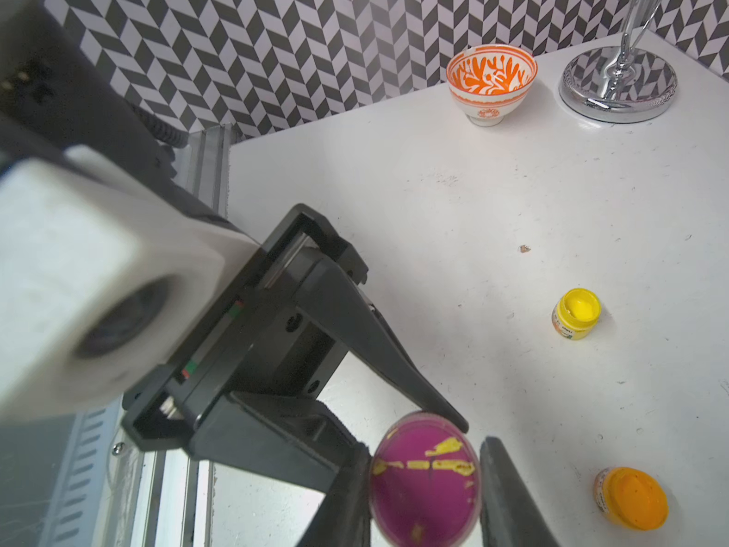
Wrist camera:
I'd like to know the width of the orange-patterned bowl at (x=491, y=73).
11 cm
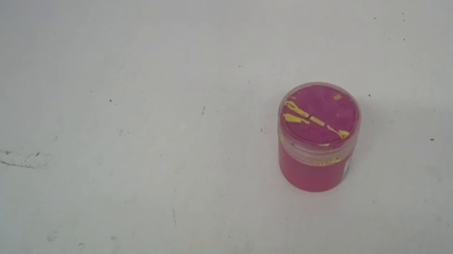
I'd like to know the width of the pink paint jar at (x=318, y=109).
3 cm
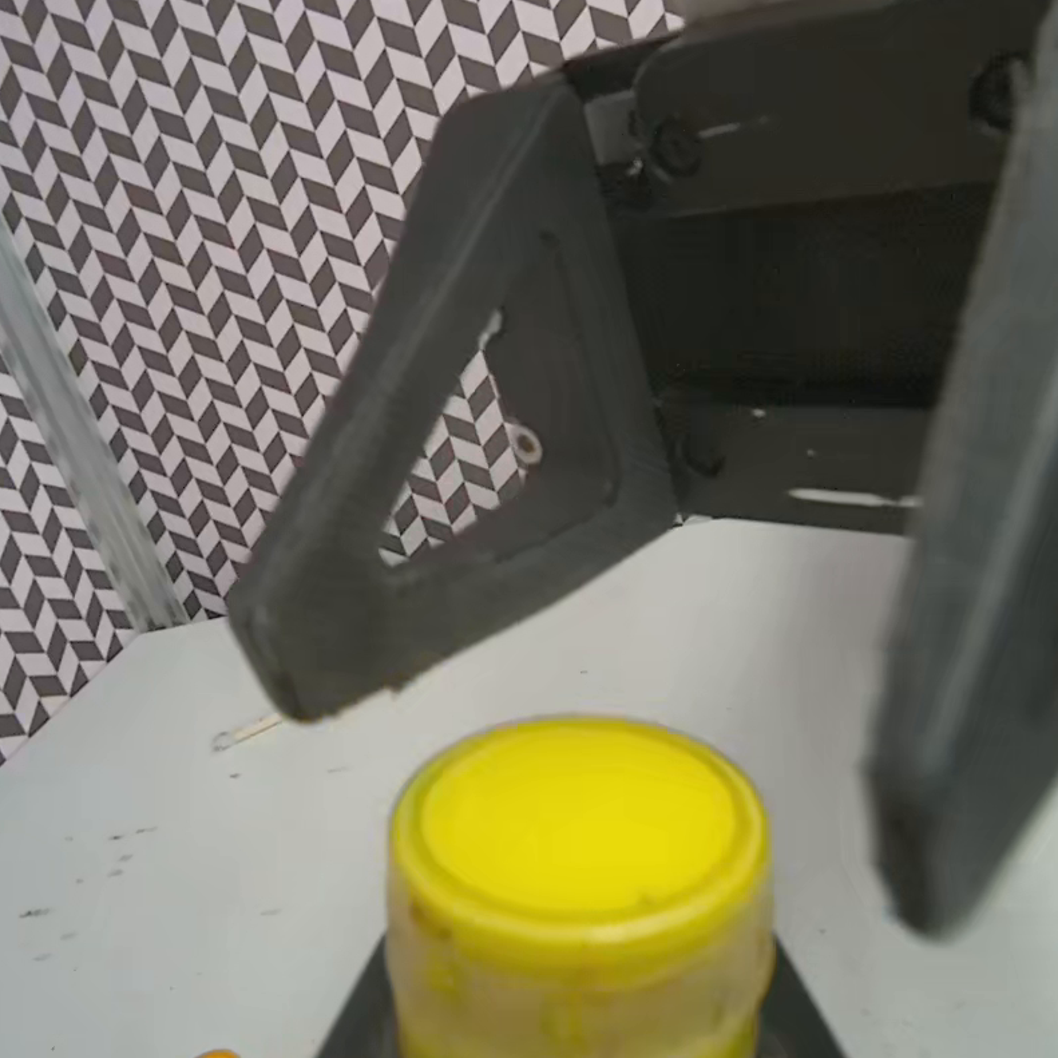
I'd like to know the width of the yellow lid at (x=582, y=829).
3 cm
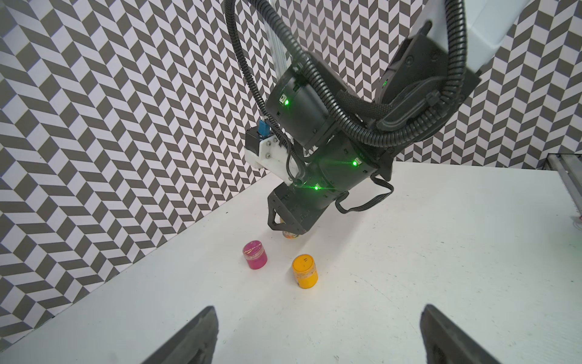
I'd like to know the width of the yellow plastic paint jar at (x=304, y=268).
3 cm
